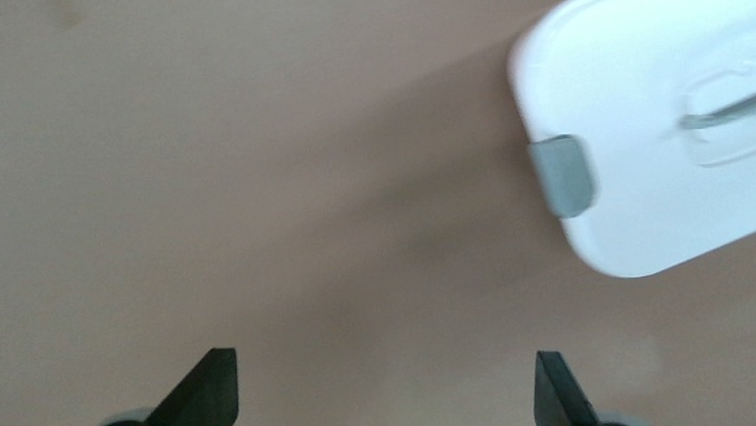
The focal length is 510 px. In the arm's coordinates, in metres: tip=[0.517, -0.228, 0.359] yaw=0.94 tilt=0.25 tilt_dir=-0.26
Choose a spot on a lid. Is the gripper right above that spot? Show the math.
Lid: pixel (704, 113)
Going straight down, the gripper lands at: (376, 122)
Error right in the picture ≈ 0.252 m
Error up in the picture ≈ 0.027 m
Picture right, in the arm's axes = (cos(yaw), sin(yaw)) = (cos(0.94), sin(0.94)) = (0.590, 0.808)
Picture up, in the arm's axes = (-sin(yaw), cos(yaw)) = (-0.808, 0.590)
Move = error right × picture right + error up × picture up = 0.252 × (0.590, 0.808) + 0.027 × (-0.808, 0.590) = (0.127, 0.220) m
New position = tip + move = (0.517, -0.228) + (0.127, 0.220) = (0.644, -0.008) m
Distance to move = √(0.127² + 0.220²) = 0.254 m
Lined up (within 0.02 m)? 0.254 ≥ 0.02, so no
